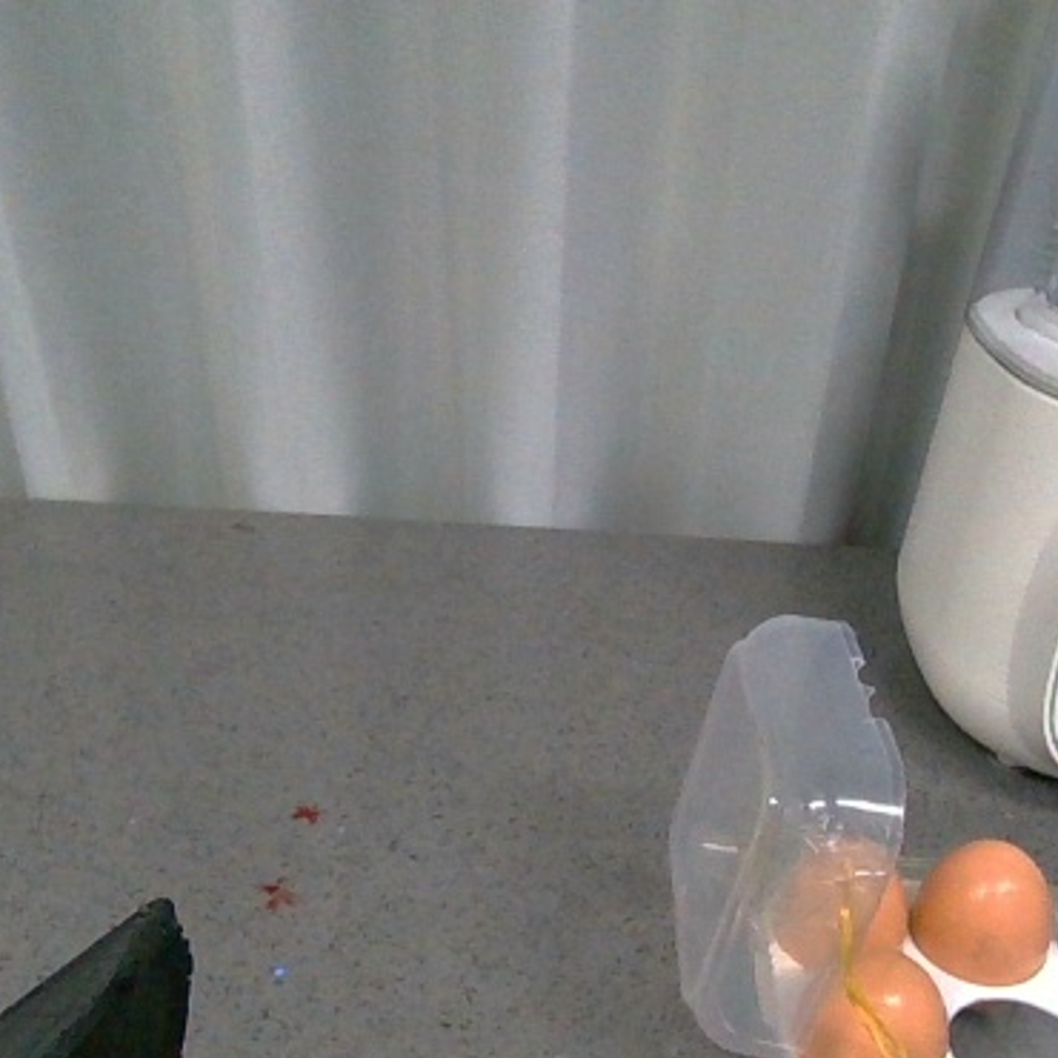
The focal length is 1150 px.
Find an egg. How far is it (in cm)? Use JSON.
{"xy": [982, 922], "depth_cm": 34.3}
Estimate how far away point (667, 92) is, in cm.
58.3
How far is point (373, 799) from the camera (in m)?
0.463
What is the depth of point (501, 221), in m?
0.619
